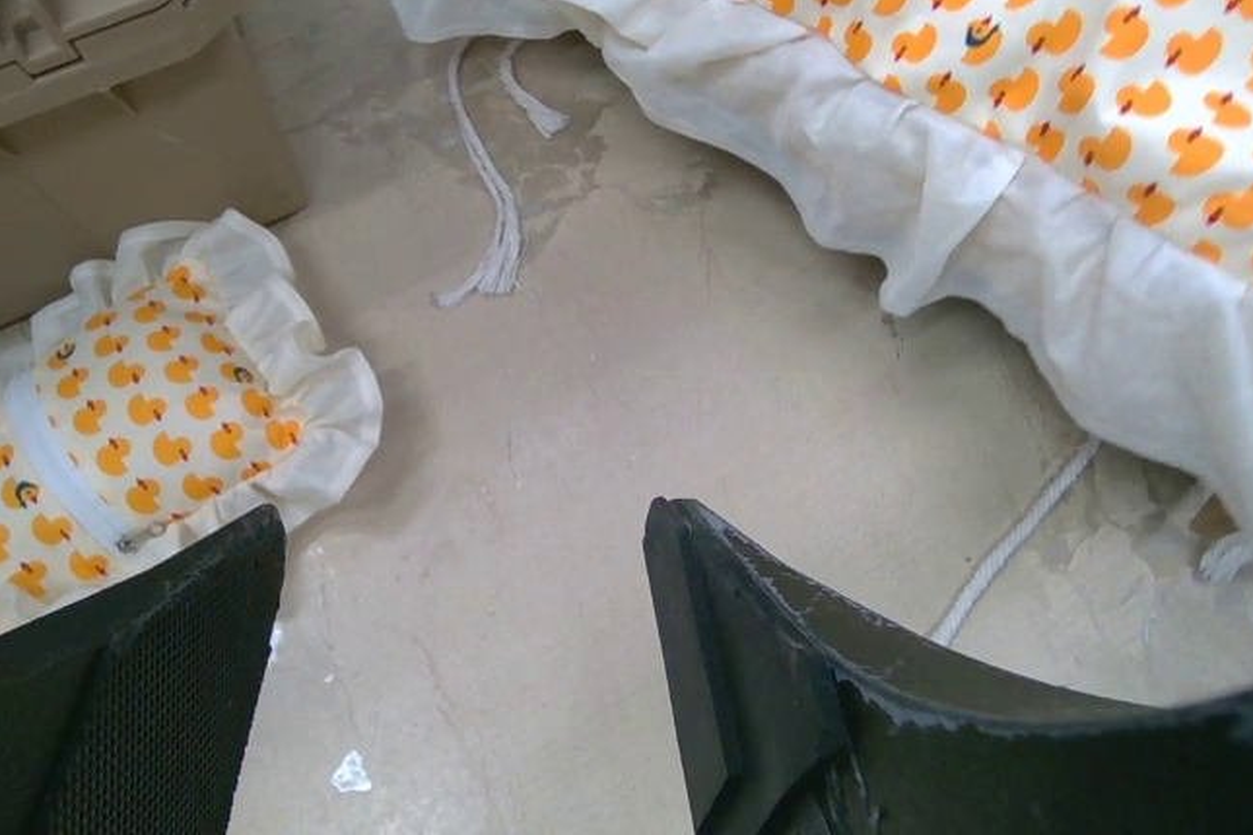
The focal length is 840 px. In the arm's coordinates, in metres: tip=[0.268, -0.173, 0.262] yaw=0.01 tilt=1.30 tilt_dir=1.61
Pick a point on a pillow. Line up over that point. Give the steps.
Pillow: at (115, 428)
Going straight down, the gripper lands at: (560, 674)
Offset right in the image ~ -0.191 m
Offset up in the image ~ 0.097 m
Image right, in the arm's axes = (cos(yaw), sin(yaw)) = (cos(0.01), sin(0.01)) = (1.000, 0.010)
Image up, in the arm's axes = (-sin(yaw), cos(yaw)) = (-0.010, 1.000)
Move = offset right * image right + offset up * image up = -0.191 * (1.000, 0.010) + 0.097 * (-0.010, 1.000) = (-0.192, 0.095) m
Goal = tip + move = (0.268, -0.173) + (-0.192, 0.095) = (0.076, -0.078) m
Distance to move = sqrt((-0.192)**2 + 0.095**2) = 0.214 m
Already lined up (within 0.02 m)? 0.214 >= 0.02, so no
